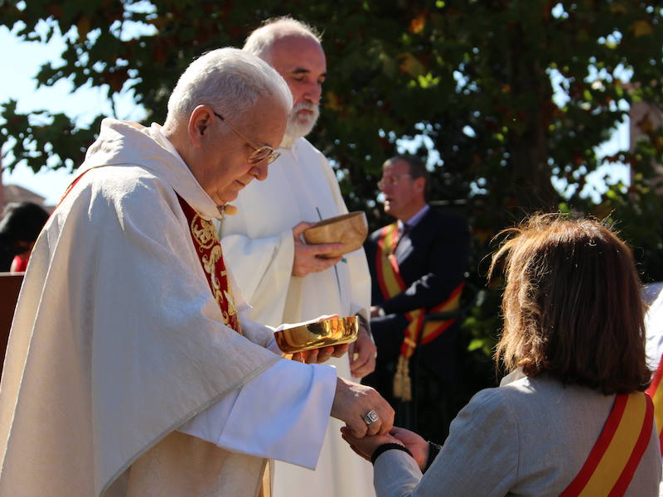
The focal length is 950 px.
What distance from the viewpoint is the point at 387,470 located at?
223 centimetres

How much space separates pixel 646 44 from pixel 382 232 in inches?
93.1

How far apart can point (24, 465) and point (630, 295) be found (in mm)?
1443

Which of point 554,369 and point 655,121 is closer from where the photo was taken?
point 554,369

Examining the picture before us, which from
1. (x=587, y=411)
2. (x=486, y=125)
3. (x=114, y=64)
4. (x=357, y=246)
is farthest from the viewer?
(x=486, y=125)

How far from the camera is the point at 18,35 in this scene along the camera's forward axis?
6580 mm

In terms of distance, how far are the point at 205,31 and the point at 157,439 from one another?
5.26 meters

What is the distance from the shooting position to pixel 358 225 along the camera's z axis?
11.6 feet

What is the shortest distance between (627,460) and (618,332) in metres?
0.28

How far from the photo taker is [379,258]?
6784 mm

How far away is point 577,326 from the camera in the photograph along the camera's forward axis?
2.07 meters

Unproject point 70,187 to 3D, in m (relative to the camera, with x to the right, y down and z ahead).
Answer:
(-0.66, -0.15, 2.41)

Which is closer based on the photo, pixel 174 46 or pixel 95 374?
pixel 95 374

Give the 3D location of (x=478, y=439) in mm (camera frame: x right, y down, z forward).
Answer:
(311, 404, 2013)

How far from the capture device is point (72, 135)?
6469 millimetres

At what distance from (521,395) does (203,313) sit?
72cm

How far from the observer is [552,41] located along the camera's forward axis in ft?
23.4

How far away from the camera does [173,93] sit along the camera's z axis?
100 inches

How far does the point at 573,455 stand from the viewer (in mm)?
2022

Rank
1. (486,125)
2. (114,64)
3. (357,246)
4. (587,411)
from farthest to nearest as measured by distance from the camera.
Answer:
1. (486,125)
2. (114,64)
3. (357,246)
4. (587,411)

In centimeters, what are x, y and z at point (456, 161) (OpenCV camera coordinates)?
(122, -86, 931)

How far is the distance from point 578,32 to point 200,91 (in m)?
5.34

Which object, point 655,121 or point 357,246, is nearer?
point 357,246
